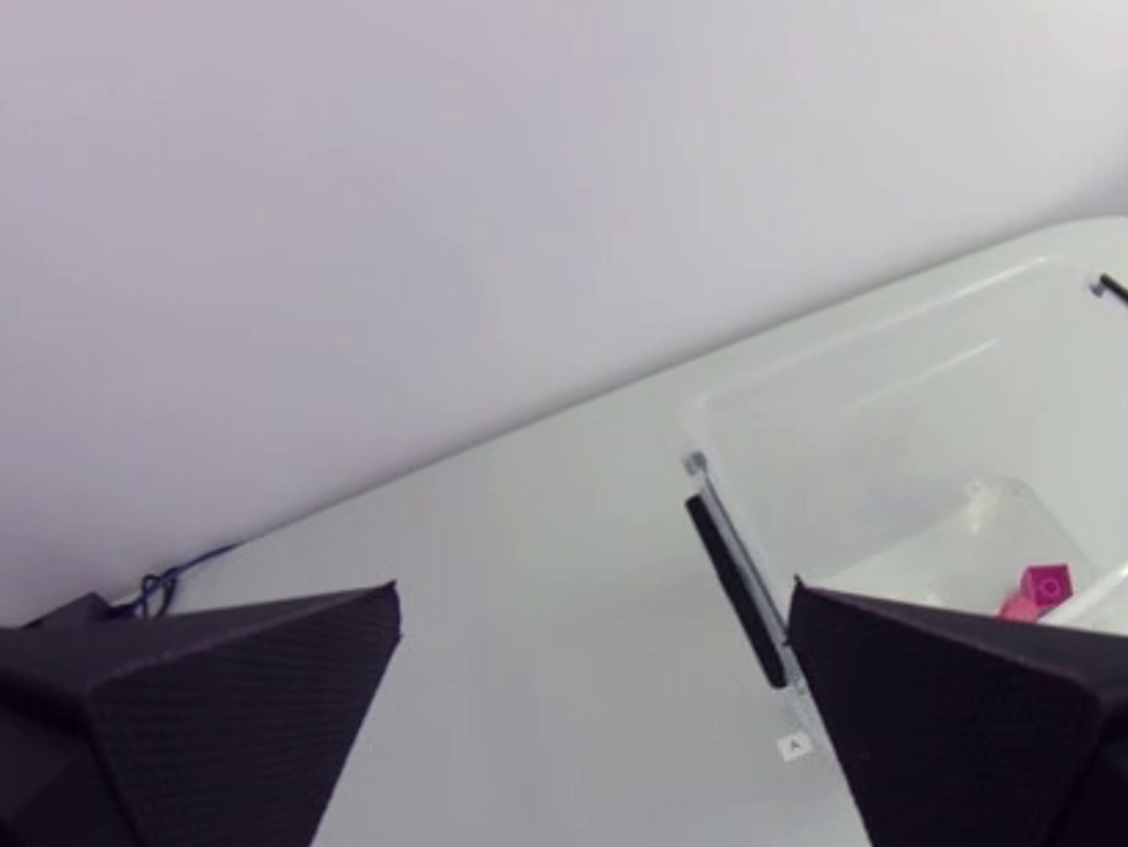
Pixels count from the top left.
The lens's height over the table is 14.9 inches.
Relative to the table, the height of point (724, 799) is 0.0 inches.
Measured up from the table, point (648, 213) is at 6.2 inches.
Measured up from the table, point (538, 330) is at 3.5 inches.
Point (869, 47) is 10.0 inches above the table.
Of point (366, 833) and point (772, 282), point (366, 833) is lower.
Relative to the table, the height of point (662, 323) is 1.8 inches.
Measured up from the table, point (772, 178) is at 6.0 inches.
